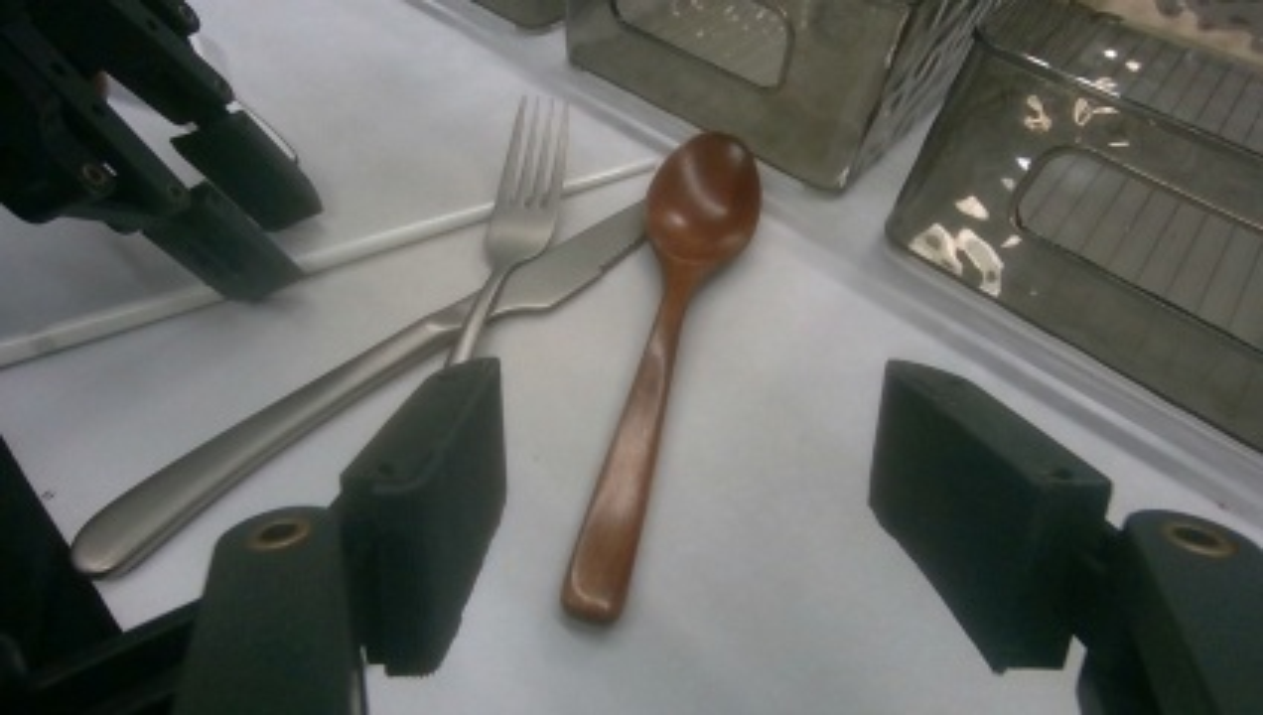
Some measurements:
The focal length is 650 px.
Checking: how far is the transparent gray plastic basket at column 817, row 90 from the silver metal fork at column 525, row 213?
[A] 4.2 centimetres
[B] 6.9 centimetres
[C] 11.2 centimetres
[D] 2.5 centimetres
C
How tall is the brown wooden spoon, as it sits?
2.2 centimetres.
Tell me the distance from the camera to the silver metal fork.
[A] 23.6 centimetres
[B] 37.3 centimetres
A
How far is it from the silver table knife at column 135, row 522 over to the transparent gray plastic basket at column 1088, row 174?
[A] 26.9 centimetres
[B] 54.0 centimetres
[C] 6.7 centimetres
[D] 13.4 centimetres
A
